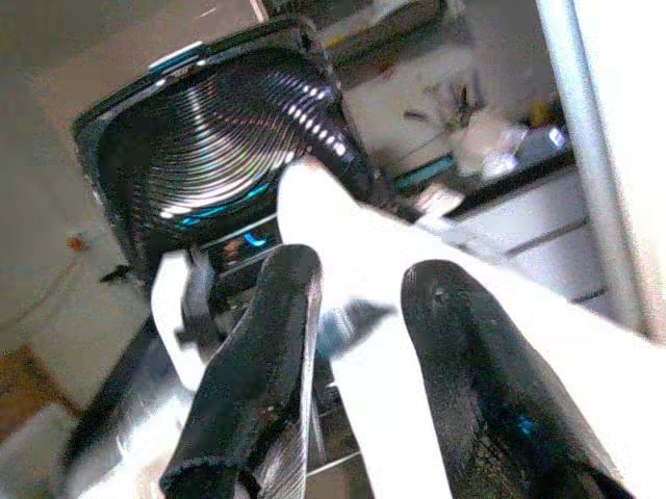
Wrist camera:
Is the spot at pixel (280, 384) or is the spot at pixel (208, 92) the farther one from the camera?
spot at pixel (208, 92)
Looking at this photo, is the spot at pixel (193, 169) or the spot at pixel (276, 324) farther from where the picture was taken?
spot at pixel (193, 169)
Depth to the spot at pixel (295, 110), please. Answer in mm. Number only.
751
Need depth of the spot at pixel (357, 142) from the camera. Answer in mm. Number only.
774
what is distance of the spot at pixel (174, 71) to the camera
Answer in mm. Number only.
751
